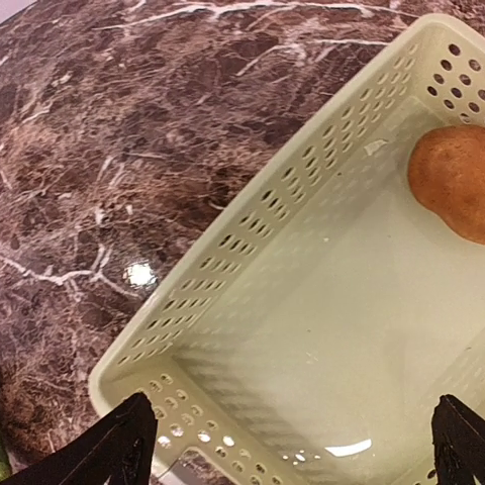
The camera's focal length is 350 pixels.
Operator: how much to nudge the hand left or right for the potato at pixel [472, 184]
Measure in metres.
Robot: I'd say 0.100 metres right.
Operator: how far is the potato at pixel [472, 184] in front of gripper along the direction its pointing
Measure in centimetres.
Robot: About 11.0 centimetres along the axis.
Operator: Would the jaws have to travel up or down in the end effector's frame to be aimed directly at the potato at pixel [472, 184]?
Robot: Go up.
